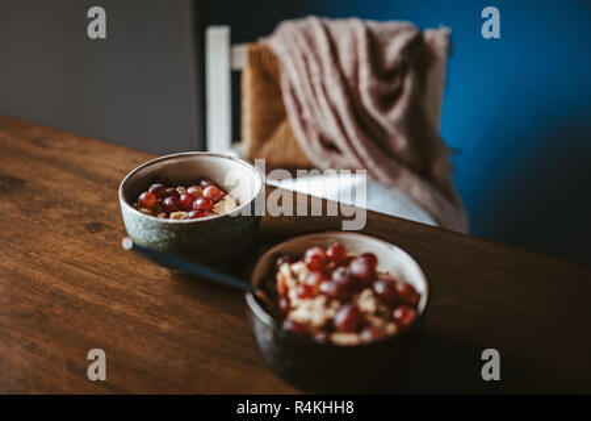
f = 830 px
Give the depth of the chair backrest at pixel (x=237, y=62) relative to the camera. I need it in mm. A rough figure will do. Close to 1355 millimeters.
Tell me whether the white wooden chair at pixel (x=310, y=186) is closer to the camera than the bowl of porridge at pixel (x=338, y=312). No.
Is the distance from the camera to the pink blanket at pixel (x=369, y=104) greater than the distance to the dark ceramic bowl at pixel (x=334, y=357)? Yes.
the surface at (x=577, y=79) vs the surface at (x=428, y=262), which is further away Probably the surface at (x=577, y=79).
